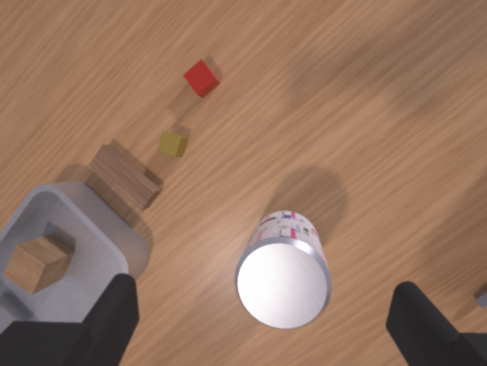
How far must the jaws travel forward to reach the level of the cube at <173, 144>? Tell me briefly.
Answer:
Estimated 22.2 centimeters.
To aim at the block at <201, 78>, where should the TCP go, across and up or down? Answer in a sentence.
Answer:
Shift it 5.2 centimeters left and 8.5 centimeters up.
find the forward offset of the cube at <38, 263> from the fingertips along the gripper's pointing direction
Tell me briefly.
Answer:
Around 19.6 centimeters to go.
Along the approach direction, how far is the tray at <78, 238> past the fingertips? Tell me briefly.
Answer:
23.9 centimeters ahead.
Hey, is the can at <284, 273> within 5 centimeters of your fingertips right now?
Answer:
No
